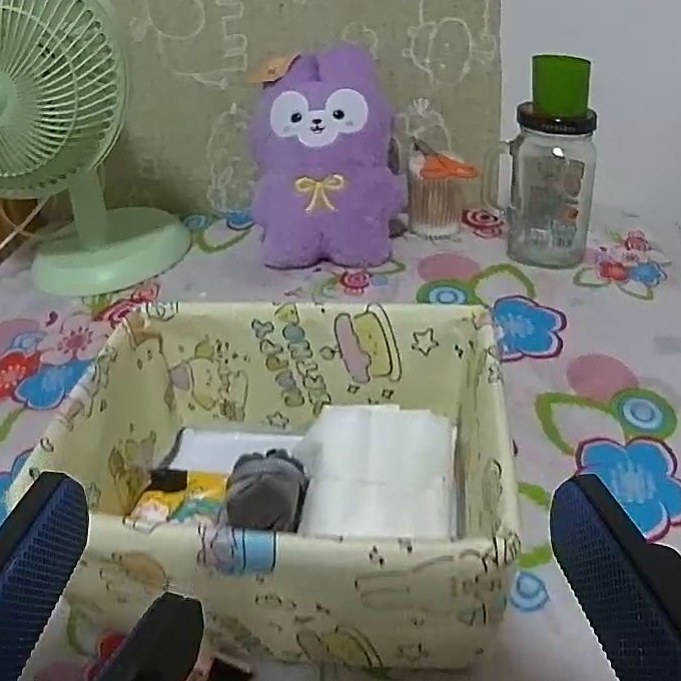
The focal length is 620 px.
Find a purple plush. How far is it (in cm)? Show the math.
Pixel: (330, 191)
Opposite edges: (254, 159), (388, 155)
Size in the image = √((388 - 254)² + (159 - 155)²) = 134 px
Physical size ≈ 12.4 cm
Depth = focal length · physical size / size in the image = 620 · 12.4 / 134 = 57.4 cm
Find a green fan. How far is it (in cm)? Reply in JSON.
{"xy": [13, 74], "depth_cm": 40.3}
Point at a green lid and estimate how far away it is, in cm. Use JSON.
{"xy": [559, 74], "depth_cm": 45.4}
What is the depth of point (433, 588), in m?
0.195
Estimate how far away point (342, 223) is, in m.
0.537
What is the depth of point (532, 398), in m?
0.388
